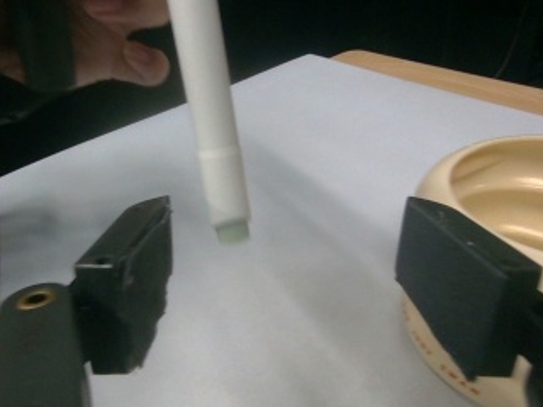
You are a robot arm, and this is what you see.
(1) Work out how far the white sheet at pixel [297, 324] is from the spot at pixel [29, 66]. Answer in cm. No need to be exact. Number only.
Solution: 20
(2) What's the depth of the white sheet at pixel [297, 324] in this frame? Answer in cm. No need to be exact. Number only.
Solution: 23
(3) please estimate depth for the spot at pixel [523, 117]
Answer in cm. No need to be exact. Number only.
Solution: 38
